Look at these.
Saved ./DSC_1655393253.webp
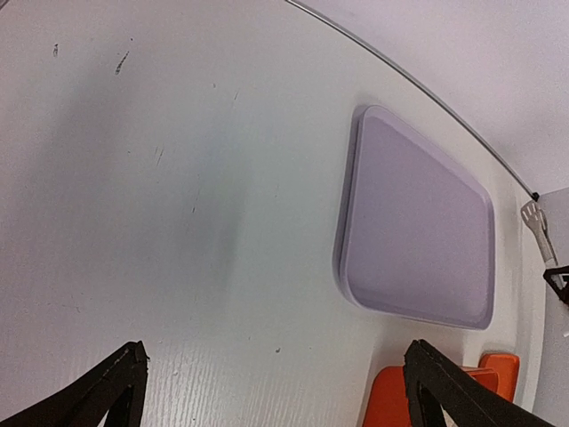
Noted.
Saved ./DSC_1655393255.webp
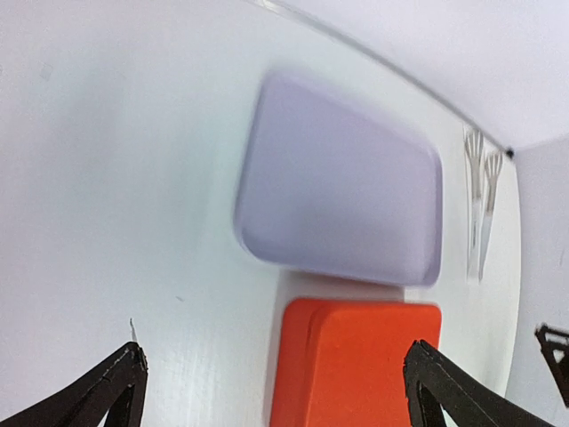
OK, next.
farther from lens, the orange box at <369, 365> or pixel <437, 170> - Pixel <437, 170>
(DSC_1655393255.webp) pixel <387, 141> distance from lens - 39.1 centimetres
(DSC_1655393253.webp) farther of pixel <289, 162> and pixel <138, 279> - Pixel <289, 162>
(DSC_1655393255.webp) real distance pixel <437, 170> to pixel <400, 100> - 12.4 centimetres
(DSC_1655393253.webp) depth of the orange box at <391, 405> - 21.6 centimetres
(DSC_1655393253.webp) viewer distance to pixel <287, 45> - 29.1 centimetres
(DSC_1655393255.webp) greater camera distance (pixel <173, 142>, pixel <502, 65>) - Pixel <502, 65>
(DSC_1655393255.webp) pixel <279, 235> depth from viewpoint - 29.9 centimetres
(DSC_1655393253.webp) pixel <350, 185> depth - 28.1 centimetres
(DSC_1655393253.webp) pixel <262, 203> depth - 23.6 centimetres
